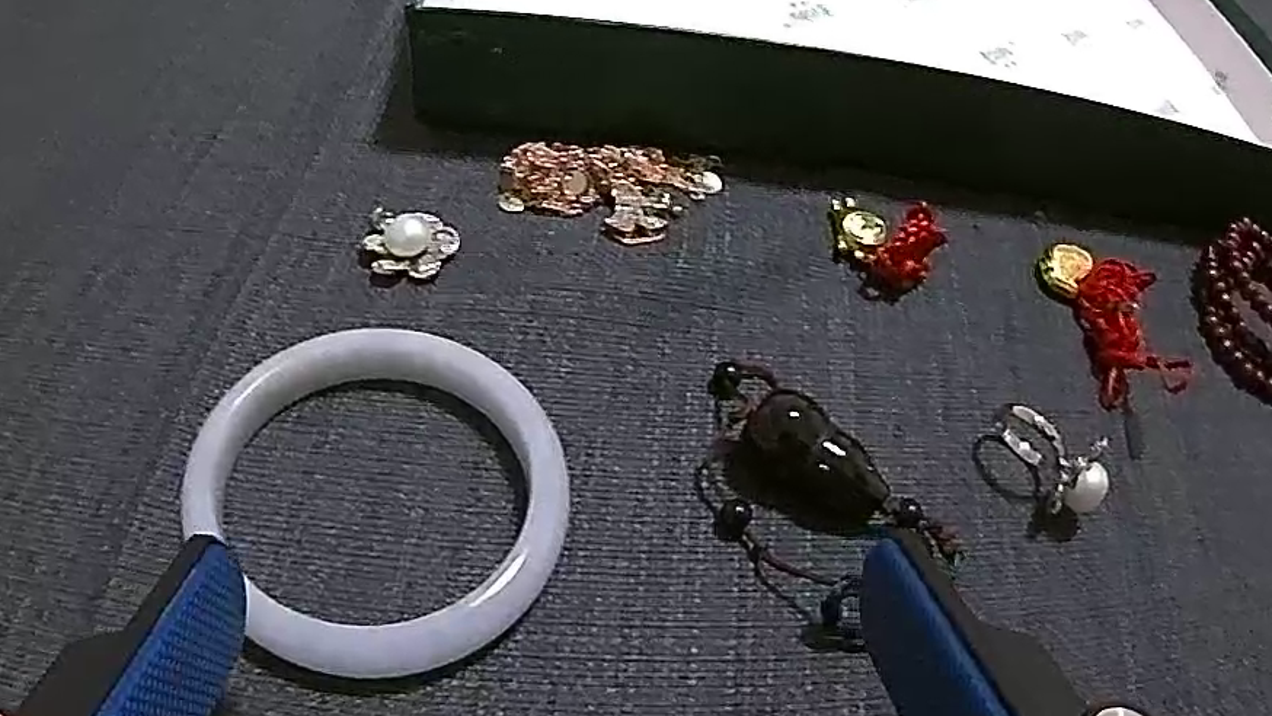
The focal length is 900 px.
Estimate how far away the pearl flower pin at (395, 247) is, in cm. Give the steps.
Physical span: about 2.2 cm
Edges: (358, 247), (459, 247)
Span in the image = 459 - 358 = 101 px
Depth = focal length * physical span / span in the image = 900 * 2.2 / 101 = 19.6 cm
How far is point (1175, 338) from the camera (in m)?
0.204
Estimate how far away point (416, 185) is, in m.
0.214
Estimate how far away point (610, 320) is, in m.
0.191
